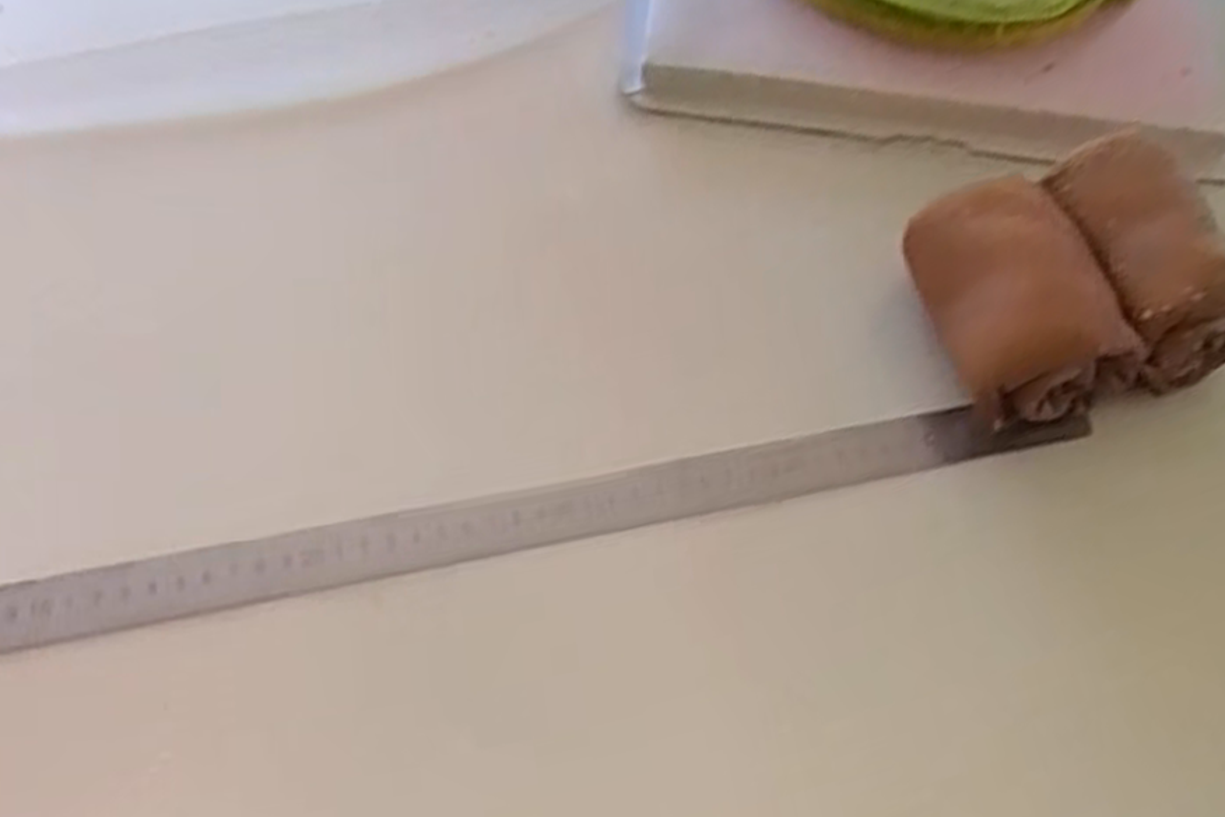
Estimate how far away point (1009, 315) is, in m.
0.447
